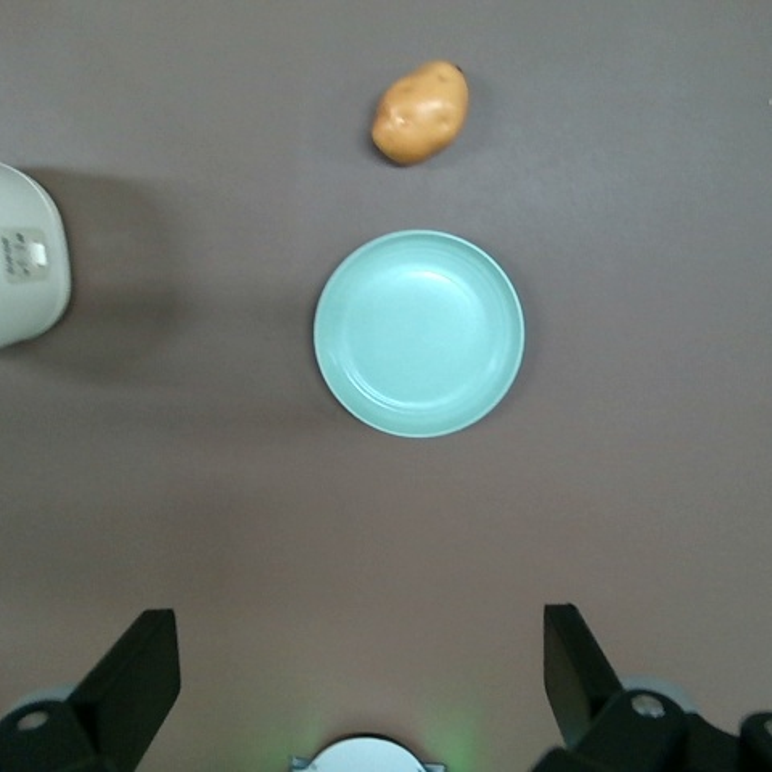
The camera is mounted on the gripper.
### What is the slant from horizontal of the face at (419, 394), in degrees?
Roughly 2 deg

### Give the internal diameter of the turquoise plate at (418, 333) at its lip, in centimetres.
Roughly 18.3 cm

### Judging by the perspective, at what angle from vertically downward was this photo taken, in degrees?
Roughly 14 deg

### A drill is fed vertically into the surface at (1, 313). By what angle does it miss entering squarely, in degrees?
Roughly 86 deg

